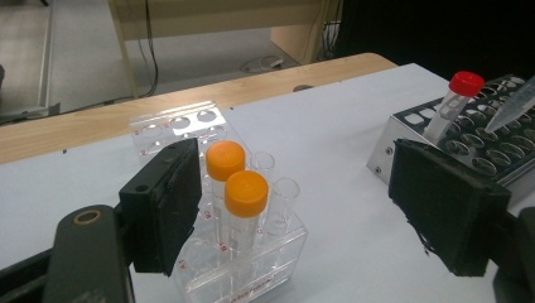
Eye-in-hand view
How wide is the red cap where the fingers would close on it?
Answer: Best guess: 2.1 cm.
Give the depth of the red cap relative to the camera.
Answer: It's roughly 20.7 cm from the lens.
